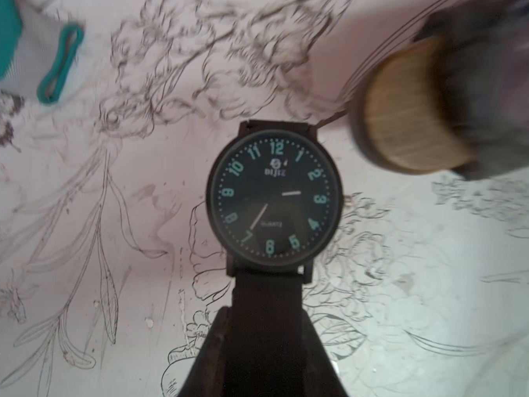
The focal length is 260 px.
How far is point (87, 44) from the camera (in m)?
0.226
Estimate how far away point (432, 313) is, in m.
0.167
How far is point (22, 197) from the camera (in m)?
0.215
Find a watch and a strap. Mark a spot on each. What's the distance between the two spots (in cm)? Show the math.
Watch: at (280, 164), depth ~ 7.6 cm
Strap: at (264, 365), depth ~ 6.8 cm
Offset across the image ~ 4.9 cm
Depth offset = 7.6 - 6.8 = 0.8 cm
Distance = sqrt(offset across the image**2 + depth offset**2) = sqrt(4.9**2 + 0.8**2) = 5.0 cm
